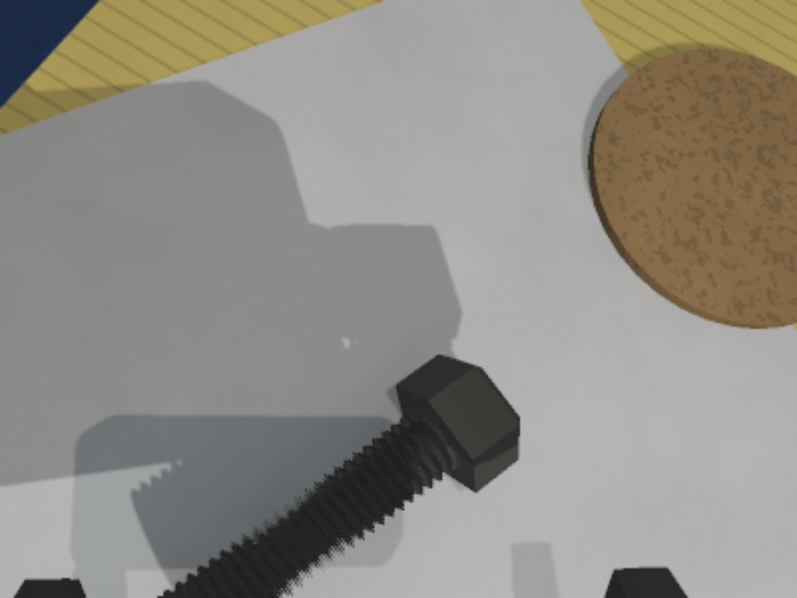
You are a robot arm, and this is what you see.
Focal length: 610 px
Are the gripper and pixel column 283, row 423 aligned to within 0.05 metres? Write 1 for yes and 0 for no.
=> 1
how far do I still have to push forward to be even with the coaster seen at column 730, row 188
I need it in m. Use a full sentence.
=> The approach-axis offset between the TCP and the coaster seen at column 730, row 188 is 0.128 metres.
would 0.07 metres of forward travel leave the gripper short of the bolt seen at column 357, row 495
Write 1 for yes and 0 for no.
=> 0
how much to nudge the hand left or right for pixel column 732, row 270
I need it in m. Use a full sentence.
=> To line the gripper up with pixel column 732, row 270, it needs to move 0.127 metres to the right.
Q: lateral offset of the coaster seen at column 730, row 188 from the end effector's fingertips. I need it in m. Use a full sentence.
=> Lining my fingers up with the coaster seen at column 730, row 188 takes a sideways move of 0.131 metres to the right.
